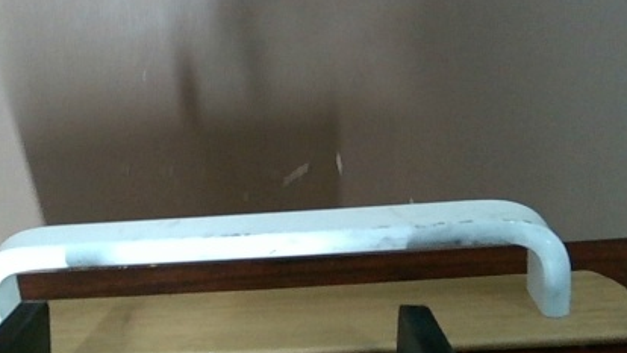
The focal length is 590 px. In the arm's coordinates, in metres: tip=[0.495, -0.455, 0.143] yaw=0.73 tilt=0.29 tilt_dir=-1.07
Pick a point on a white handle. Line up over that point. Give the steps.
White handle: pixel (271, 238)
Where the gripper would land: (258, 113)
Offset right in the picture ≈ 0.013 m
Offset up in the picture ≈ 0.026 m, after correcting for the viewing angle (in raw pixels, the point is below the landing spot)
Picture right, in the arm's axes = (cos(yaw), sin(yaw)) = (cos(0.73), sin(0.73)) = (0.745, 0.667)
Picture up, in the arm's axes = (-sin(yaw), cos(yaw)) = (-0.667, 0.745)
Move = offset right · picture right + offset up · picture up = 0.013 · (0.745, 0.667) + 0.026 · (-0.667, 0.745) = (-0.008, 0.028) m
Goal = tip + move = (0.495, -0.455) + (-0.008, 0.028) = (0.487, -0.427) m
Length of the move = √((-0.008)² + 0.028²) = 0.029 m
Lined up already (within 0.02 m)? 0.029 ≥ 0.02, so no
